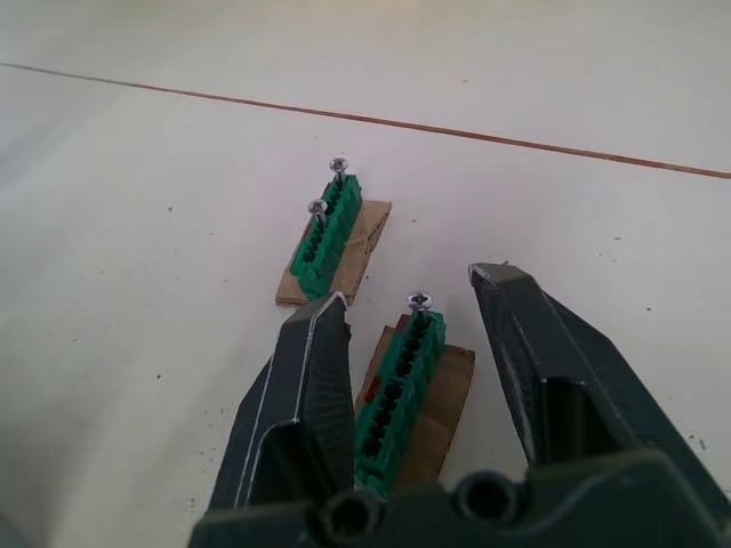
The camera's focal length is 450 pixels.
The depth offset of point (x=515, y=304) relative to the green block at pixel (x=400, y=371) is -39 mm.
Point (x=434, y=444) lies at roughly 111 mm from the camera.
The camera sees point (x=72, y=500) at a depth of 120 mm.
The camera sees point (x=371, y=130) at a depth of 202 mm.
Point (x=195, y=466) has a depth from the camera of 120 mm.
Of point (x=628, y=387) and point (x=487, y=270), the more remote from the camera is point (x=487, y=270).
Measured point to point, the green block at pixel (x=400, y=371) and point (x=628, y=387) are 61 mm apart.
